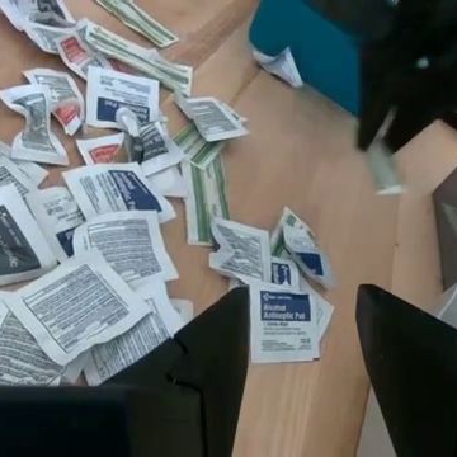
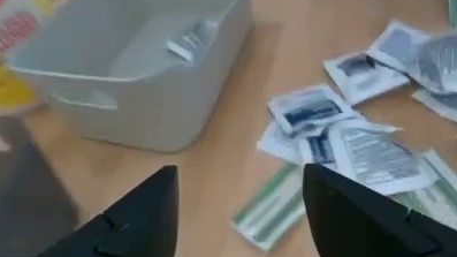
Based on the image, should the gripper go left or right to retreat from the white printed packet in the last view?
left
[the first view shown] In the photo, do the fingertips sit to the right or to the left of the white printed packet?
right
